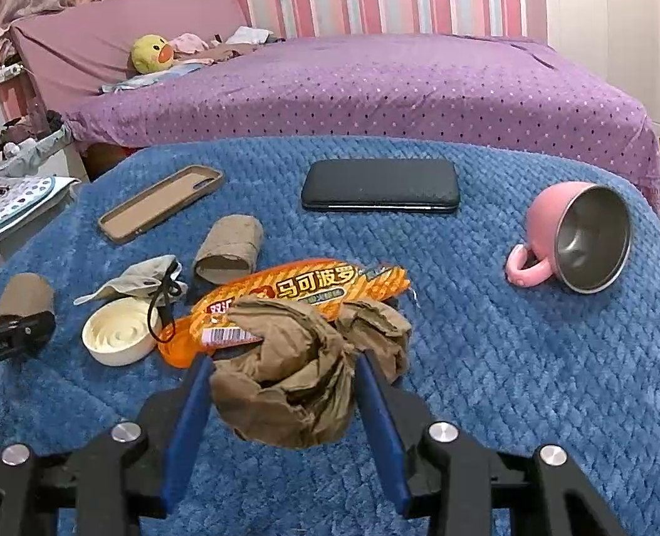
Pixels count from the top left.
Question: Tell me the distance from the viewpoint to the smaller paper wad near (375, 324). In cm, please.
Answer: 19.9 cm.

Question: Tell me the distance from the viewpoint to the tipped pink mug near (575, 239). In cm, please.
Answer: 26.1 cm.

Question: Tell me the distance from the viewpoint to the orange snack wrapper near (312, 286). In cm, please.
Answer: 25.0 cm.

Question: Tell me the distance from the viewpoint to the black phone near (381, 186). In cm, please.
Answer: 36.7 cm.

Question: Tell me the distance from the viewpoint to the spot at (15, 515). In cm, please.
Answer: 4.0 cm.

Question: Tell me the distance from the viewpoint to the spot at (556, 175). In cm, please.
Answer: 36.6 cm.

